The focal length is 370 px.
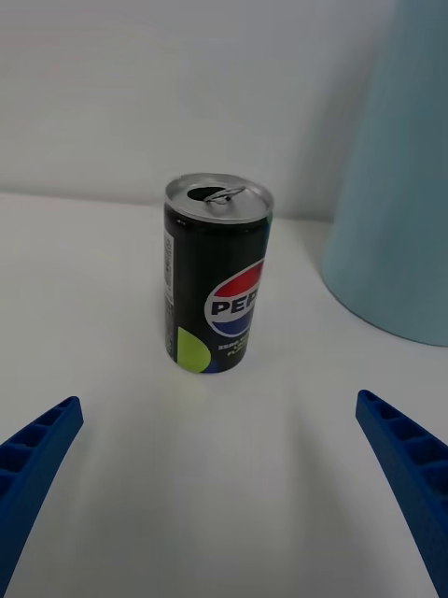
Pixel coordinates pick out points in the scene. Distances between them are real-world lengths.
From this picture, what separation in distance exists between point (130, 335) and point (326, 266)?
6.62 inches

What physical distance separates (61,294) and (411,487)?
24.0cm

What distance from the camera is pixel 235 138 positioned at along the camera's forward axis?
1.134ft

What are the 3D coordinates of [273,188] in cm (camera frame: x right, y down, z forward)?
(5.1, -11.5, 37.4)

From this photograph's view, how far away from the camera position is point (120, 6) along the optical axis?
0.288m

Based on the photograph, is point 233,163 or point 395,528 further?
point 233,163

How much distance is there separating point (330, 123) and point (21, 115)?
287 mm

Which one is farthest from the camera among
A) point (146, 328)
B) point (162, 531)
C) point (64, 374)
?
point (146, 328)

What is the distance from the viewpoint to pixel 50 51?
30.8 centimetres

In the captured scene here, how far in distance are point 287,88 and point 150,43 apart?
0.398ft

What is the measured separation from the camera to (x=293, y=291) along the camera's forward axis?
0.961 ft

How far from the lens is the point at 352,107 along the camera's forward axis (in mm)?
324

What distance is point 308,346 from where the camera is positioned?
0.246m

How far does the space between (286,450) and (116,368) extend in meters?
0.106

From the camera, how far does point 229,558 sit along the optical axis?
0.146 metres

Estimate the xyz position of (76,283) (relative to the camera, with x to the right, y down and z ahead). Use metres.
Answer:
(-0.110, -0.013, 0.274)

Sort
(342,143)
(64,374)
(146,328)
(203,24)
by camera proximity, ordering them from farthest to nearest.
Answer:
1. (342,143)
2. (203,24)
3. (146,328)
4. (64,374)

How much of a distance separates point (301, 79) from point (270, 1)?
61 mm

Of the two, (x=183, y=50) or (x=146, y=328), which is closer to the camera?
(x=146, y=328)

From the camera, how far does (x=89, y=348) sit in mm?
225

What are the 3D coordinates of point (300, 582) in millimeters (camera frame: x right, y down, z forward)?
(30, 110, 142)

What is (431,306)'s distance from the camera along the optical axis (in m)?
0.239

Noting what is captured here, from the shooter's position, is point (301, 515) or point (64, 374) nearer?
point (301, 515)
